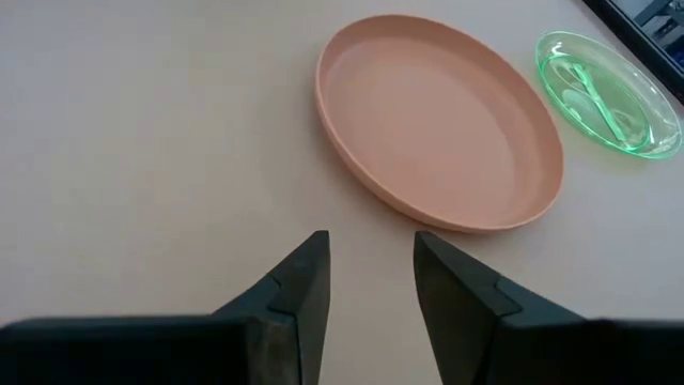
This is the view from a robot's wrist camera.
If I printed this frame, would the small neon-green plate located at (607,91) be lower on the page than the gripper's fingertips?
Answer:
no
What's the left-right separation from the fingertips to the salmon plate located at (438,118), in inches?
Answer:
2.4 in to the right
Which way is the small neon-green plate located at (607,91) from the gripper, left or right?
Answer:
right
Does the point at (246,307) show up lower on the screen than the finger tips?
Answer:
yes
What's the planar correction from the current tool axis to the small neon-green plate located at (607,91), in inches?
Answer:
10.2 in to the right, 1.2 in up
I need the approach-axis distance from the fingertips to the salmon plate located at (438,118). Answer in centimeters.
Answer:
about 16.5 cm
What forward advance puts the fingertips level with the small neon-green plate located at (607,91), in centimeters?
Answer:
about 27.0 cm
